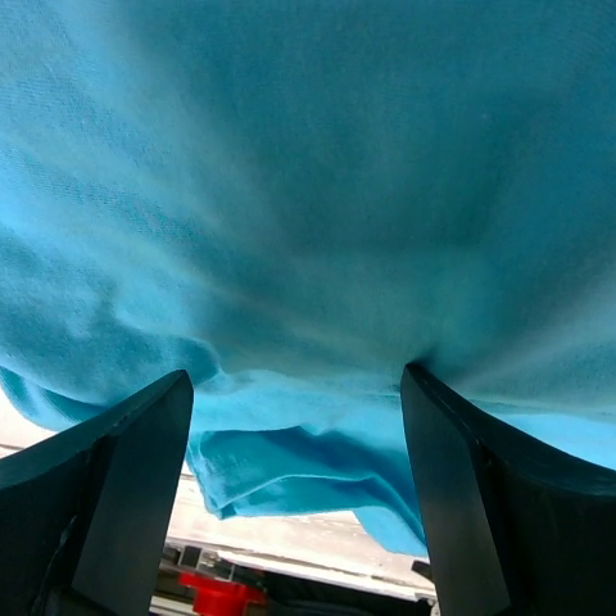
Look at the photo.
1. Tell me the gap between the fingertips and the cloth at pixel (284, 202).
[A] 7 cm [B] 5 cm
[A] 7 cm
